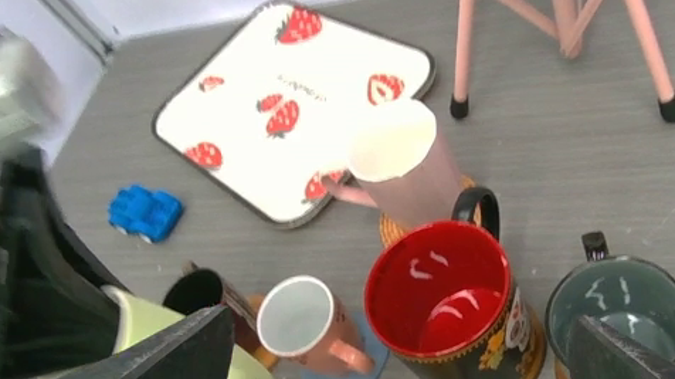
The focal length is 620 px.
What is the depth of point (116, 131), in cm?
88.1
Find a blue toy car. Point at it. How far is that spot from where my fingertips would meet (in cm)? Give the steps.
Where the fingertips would meet: at (393, 327), depth ≈ 14.9 cm
Blue toy car: at (145, 212), depth ≈ 72.6 cm
Ahead = object depth - fingertip depth = 72.6 - 14.9 = 57.7 cm
Right of the fingertips ≈ -30.7 cm
Down from the fingertips ≈ -7.1 cm
Distance = √(ahead² + right² + down²) = √(57.7² + (-30.7)² + (-7.1)²) = 65.7 cm
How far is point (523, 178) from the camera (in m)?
0.587
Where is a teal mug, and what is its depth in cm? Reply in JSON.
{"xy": [620, 304], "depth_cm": 45.3}
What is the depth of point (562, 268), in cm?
52.6
